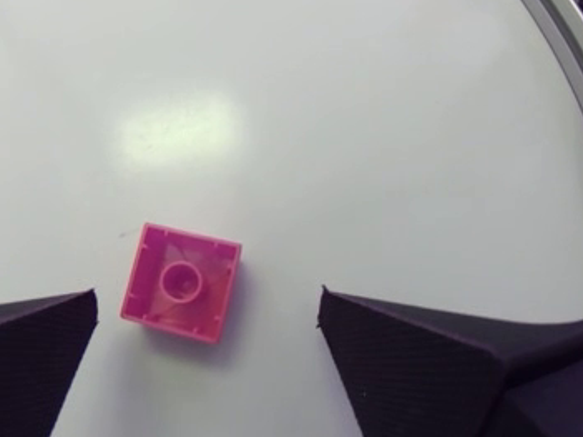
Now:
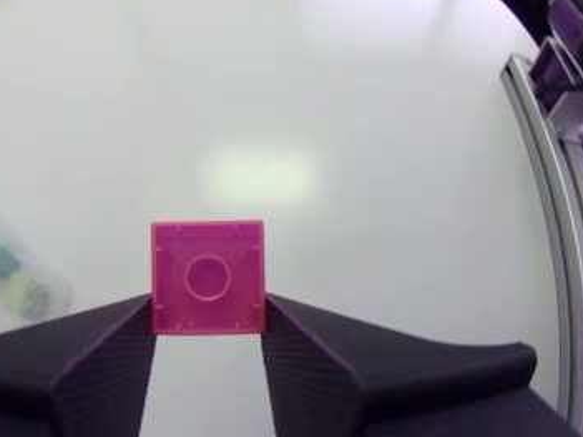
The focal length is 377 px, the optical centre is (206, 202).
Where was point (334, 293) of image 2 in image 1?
out of view
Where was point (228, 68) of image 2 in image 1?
[19, 45]
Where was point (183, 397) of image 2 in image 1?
out of view
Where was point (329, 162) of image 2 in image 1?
[238, 216]
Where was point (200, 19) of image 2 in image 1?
out of view
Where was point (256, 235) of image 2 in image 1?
moved
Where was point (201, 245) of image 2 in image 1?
moved
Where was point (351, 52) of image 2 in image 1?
out of view
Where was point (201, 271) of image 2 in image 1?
moved
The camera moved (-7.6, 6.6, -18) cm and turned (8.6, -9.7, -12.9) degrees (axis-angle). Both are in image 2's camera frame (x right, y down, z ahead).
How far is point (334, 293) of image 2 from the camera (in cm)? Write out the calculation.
Same point in image 1: out of view, so can't triangulate
Estimated depth ≈ 26.5 cm
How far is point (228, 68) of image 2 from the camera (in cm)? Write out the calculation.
Same point in image 1: (19, 45)
Lens distortion: too large to triangulate
Estimated depth ≈ 38.2 cm
